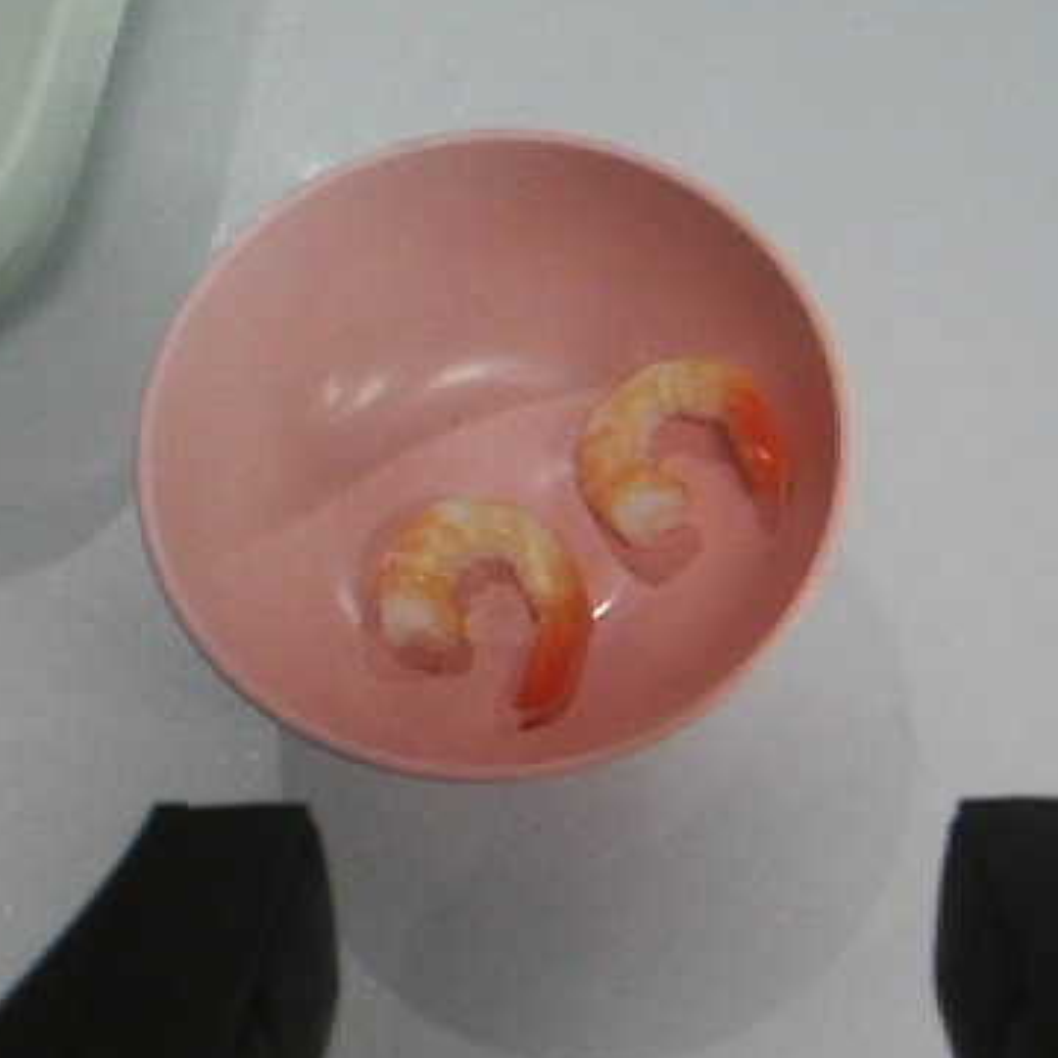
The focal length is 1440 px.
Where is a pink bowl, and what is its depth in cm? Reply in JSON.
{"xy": [398, 345], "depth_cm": 32.1}
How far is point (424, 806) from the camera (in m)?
0.309
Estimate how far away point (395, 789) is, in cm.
31.0
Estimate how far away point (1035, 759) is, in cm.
31.0
